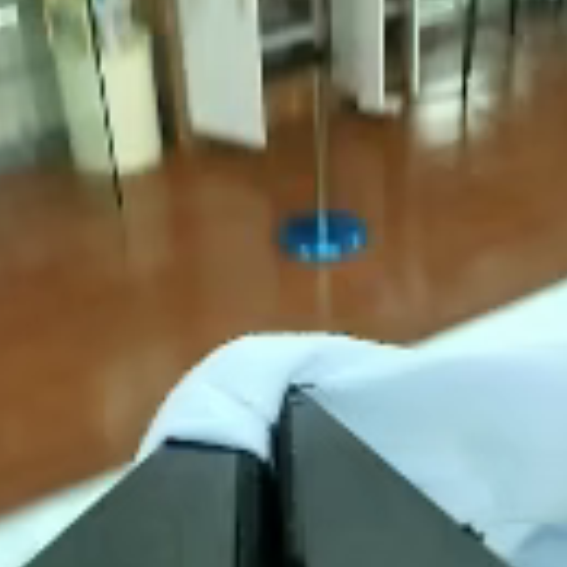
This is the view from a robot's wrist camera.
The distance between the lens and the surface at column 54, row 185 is 286.4 centimetres.
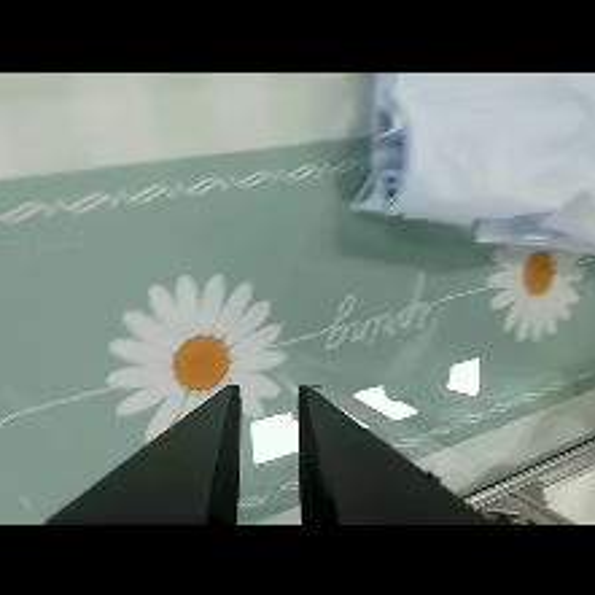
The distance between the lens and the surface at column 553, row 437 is 59.7 centimetres.
